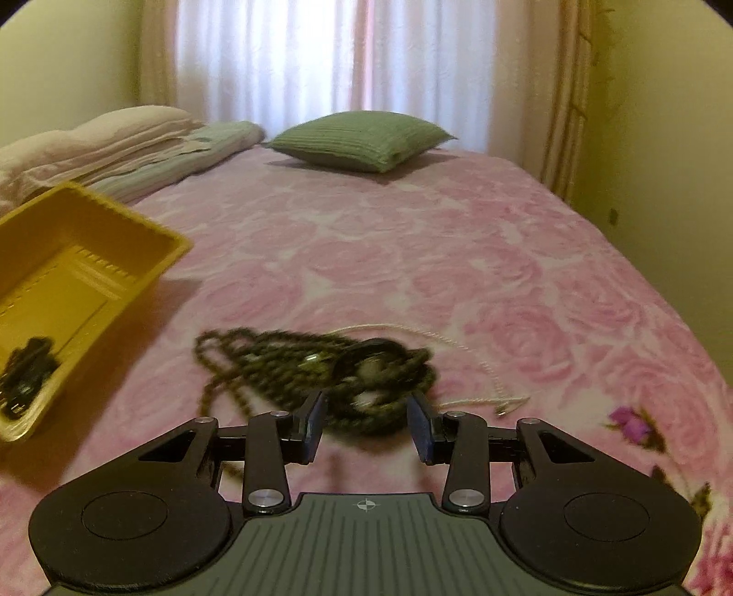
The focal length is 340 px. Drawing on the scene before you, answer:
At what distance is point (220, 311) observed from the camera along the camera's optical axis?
0.970 feet

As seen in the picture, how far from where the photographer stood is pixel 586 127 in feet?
4.692

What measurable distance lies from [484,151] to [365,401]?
6.022ft

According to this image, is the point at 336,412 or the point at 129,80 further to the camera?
the point at 129,80

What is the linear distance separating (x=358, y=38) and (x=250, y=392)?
73.72 inches

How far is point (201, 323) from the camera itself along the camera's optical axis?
28.1 cm

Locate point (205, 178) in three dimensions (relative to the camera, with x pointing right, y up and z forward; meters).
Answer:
(-0.434, 0.378, 0.812)

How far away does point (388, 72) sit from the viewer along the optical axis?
1.439 meters

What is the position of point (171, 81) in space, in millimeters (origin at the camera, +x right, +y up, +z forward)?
(-1204, 1464, 1498)

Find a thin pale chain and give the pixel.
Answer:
(457, 348)

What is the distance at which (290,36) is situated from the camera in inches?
54.51

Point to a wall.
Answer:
(664, 137)

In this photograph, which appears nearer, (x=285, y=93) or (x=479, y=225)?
(x=479, y=225)

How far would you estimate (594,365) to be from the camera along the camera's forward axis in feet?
0.774

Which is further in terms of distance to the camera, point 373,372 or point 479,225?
point 479,225

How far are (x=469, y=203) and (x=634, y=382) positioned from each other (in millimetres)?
472

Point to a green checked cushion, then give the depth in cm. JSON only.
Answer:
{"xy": [362, 140], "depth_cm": 75.6}

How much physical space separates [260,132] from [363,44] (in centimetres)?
77.6

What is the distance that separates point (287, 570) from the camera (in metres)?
0.040

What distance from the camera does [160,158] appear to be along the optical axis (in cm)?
71.5
